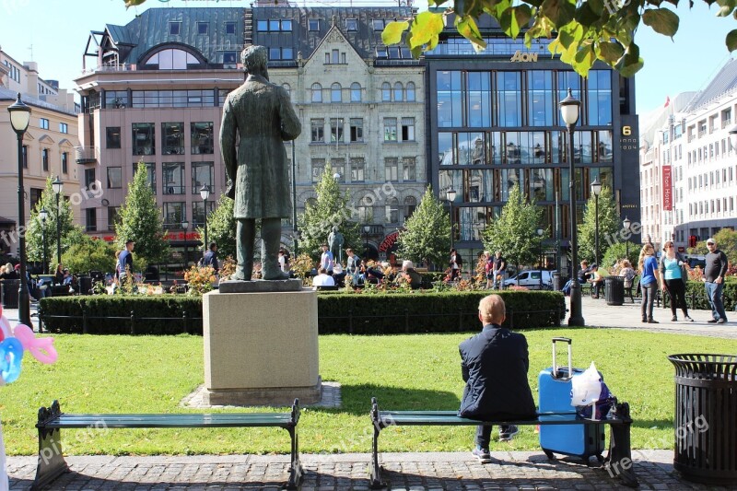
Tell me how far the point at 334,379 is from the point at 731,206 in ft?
248

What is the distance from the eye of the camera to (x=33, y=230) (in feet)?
168

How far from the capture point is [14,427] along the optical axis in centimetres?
793

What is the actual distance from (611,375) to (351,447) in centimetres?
487

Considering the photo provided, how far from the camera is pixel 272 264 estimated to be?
935cm

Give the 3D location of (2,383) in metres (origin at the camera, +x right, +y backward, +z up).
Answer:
(-1.67, -3.59, -0.63)

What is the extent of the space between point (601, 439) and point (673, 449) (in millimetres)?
739

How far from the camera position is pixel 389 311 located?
694 inches

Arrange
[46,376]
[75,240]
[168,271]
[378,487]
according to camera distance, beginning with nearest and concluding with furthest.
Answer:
[378,487]
[46,376]
[75,240]
[168,271]

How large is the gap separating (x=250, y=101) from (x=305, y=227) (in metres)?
45.1

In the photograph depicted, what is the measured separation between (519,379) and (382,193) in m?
54.5

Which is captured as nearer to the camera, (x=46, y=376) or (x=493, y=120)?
(x=46, y=376)

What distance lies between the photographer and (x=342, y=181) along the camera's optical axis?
198 feet

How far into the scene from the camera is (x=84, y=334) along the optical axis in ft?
56.3

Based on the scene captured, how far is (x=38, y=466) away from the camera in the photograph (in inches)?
231

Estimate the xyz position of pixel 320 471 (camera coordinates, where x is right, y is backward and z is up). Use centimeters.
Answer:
(-39, -637, -183)

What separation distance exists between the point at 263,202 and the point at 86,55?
6146 centimetres

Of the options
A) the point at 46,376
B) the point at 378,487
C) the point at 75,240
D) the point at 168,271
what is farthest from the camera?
the point at 168,271

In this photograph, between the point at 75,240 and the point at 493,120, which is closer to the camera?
the point at 75,240

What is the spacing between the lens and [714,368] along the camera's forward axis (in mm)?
5977

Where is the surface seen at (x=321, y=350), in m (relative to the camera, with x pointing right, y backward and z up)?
(-0.82, -13.94, -1.86)

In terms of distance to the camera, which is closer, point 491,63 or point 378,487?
point 378,487

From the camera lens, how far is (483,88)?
206 feet
